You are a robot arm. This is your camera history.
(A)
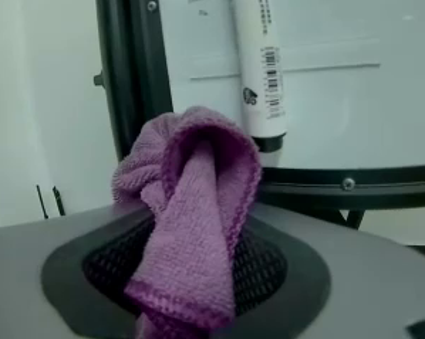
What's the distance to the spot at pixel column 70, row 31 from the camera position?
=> Roughly 60 centimetres
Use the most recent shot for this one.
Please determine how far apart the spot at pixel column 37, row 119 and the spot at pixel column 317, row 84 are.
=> Roughly 91 centimetres
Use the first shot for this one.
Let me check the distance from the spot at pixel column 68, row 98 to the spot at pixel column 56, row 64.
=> Roughly 14 centimetres
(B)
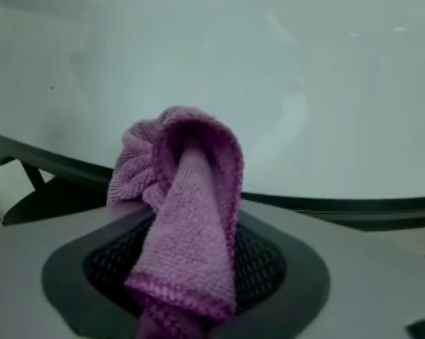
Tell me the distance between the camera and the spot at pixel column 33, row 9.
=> Roughly 31 centimetres
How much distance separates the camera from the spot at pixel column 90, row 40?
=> Roughly 33 centimetres
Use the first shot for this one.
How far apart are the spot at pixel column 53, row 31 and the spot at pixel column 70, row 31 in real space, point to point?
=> Roughly 7 centimetres
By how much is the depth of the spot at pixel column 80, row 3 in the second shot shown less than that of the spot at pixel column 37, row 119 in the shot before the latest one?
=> 36 centimetres
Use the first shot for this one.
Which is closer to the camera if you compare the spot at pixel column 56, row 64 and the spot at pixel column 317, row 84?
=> The spot at pixel column 317, row 84
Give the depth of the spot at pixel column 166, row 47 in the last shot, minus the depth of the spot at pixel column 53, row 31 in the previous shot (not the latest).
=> -23 centimetres
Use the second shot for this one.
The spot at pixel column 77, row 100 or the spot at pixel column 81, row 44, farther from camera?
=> The spot at pixel column 77, row 100
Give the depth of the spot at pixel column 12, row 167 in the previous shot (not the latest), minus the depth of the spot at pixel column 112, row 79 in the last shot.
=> 28 centimetres
